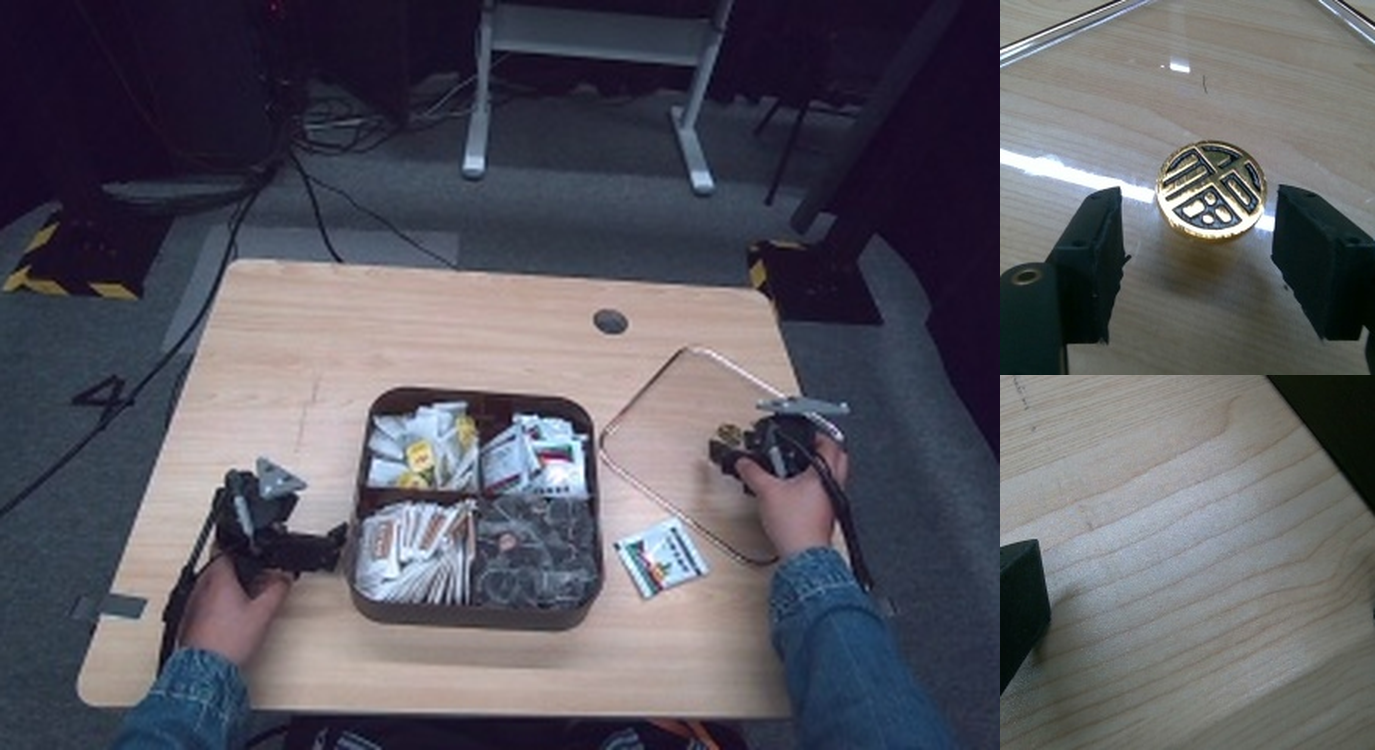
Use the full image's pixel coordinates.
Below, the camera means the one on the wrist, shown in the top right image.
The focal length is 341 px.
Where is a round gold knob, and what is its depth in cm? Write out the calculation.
Pixel: (1211, 188)
Opposite edges: (1156, 190), (1266, 190)
Span in pixels = 1266 - 1156 = 110 px
Physical span ≈ 3.2 cm
Distance = focal length · physical span / span in pixels = 341 · 3.2 / 110 = 9.9 cm
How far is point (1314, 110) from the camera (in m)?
0.149
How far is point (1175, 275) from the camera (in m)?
0.117
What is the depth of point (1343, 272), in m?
0.067
